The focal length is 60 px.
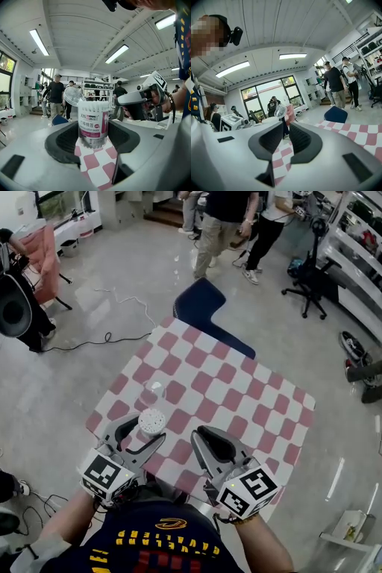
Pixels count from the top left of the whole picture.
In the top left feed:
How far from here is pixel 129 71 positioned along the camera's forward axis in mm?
3699

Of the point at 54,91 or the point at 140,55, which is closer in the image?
the point at 54,91

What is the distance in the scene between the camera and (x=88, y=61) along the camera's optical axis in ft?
9.254

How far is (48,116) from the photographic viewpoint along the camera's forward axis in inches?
82.12

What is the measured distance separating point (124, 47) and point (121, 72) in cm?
266.9

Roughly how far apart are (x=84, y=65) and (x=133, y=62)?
2.903m

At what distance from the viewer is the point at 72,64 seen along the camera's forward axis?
3.039 metres

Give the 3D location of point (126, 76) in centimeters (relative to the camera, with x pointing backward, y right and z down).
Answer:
(-458.6, 277.0, -168.1)

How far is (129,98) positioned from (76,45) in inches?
99.39

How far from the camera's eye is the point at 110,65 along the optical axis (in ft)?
10.349

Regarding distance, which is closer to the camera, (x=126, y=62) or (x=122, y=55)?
(x=122, y=55)

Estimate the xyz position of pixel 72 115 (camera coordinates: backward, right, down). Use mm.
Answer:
(-2680, -1151, 1051)

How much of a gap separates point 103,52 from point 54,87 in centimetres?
223.8

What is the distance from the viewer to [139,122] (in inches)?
80.96

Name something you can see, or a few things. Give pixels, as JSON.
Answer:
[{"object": "cotton swab container", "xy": [93, 125]}, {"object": "clear lid", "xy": [72, 95]}]

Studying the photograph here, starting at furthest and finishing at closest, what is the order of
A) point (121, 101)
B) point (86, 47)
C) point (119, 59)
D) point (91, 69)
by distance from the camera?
point (91, 69) > point (119, 59) > point (86, 47) > point (121, 101)

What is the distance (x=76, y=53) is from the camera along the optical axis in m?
2.100

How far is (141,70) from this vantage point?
10.477 ft
